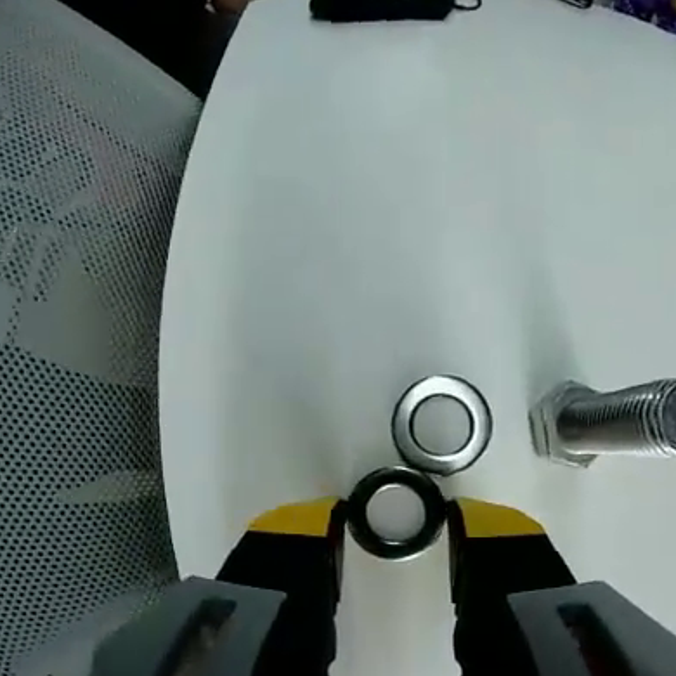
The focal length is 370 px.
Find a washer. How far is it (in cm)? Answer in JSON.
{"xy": [453, 387], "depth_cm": 13.4}
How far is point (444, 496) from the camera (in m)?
0.12
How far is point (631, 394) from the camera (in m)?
0.08
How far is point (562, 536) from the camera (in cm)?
11.9
